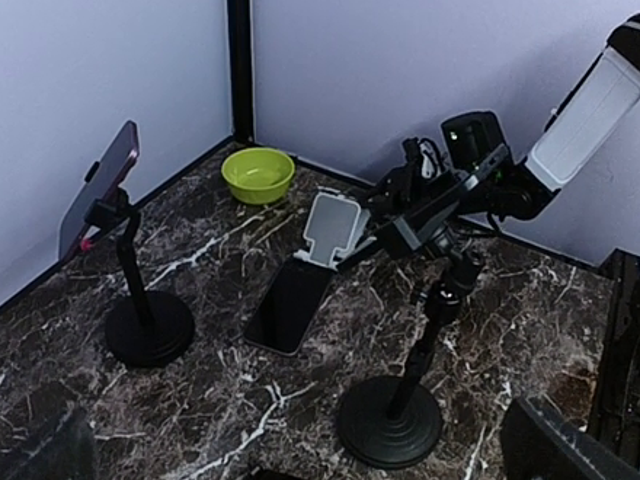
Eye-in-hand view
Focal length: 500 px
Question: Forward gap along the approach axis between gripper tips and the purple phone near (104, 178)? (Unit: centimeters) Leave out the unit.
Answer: 34.4

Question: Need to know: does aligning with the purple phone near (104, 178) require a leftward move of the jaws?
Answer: Yes

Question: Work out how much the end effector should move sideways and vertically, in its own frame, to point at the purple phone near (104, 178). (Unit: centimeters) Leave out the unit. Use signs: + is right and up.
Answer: (-18.0, -9.8)

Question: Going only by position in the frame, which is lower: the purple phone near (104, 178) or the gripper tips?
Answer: The gripper tips

